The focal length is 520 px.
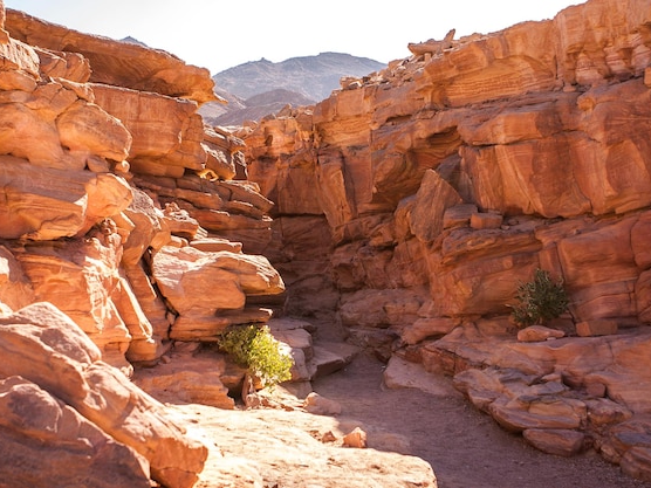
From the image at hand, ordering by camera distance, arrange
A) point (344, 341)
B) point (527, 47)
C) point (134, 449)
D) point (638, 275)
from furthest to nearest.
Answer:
point (344, 341), point (527, 47), point (638, 275), point (134, 449)

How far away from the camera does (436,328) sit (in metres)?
25.4

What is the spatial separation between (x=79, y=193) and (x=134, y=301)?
13.4 feet

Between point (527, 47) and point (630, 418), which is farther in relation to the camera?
point (527, 47)

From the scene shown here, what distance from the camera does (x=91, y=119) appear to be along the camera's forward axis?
15757mm

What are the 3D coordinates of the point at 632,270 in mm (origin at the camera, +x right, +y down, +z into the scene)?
(12260, 1073, 20665)

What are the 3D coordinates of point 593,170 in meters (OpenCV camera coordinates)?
(11.34, -3.13, 21.96)

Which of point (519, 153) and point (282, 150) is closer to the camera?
point (519, 153)

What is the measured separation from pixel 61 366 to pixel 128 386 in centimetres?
96

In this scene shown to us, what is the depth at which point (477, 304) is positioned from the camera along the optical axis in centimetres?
2358

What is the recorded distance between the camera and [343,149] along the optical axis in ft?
118

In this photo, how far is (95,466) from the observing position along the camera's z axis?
5883 millimetres

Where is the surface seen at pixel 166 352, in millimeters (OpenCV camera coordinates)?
(-5618, 3855, 18272)

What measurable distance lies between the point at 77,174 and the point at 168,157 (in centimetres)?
1087

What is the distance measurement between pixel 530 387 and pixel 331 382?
984 cm

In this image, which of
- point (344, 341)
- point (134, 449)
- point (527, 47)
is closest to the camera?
point (134, 449)

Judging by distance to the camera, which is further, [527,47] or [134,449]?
[527,47]

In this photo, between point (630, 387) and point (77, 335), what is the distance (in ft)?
51.4

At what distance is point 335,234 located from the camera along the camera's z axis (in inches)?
1442

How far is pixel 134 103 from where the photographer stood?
2310 centimetres

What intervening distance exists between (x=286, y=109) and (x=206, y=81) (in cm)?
1410

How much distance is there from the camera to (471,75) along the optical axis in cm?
2757

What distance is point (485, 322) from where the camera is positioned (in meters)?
23.6
